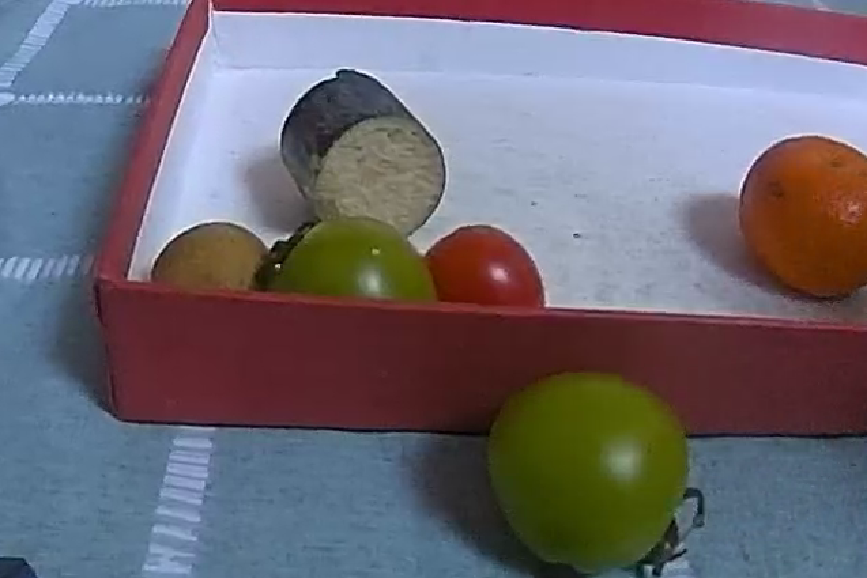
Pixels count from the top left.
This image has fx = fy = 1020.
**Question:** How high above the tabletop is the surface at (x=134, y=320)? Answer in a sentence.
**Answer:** Relative to the tabletop, the height of the surface at (x=134, y=320) is 2.5cm.

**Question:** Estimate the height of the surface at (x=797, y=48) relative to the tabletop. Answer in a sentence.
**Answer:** The surface at (x=797, y=48) is 2.2cm above the tabletop.

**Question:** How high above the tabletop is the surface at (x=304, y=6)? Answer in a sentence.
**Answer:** Relative to the tabletop, the height of the surface at (x=304, y=6) is 2.3cm.

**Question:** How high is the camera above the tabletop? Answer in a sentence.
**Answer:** The camera is 13.4cm above the tabletop.

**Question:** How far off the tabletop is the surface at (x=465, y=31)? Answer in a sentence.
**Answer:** The surface at (x=465, y=31) is 1.7cm above the tabletop.

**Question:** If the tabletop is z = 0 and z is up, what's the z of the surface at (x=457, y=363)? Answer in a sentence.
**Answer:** The surface at (x=457, y=363) is 2.0cm above the tabletop.

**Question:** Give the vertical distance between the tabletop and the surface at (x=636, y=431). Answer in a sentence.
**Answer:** The surface at (x=636, y=431) is 2.7cm above the tabletop.

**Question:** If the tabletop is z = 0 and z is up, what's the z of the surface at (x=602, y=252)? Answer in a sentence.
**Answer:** The surface at (x=602, y=252) is 0.0cm above the tabletop.

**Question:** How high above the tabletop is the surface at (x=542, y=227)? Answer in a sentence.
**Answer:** Measured up from the tabletop, the surface at (x=542, y=227) is at 0.0cm.

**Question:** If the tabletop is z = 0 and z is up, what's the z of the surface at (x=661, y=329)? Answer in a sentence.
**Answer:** Relative to the tabletop, the height of the surface at (x=661, y=329) is 2.9cm.

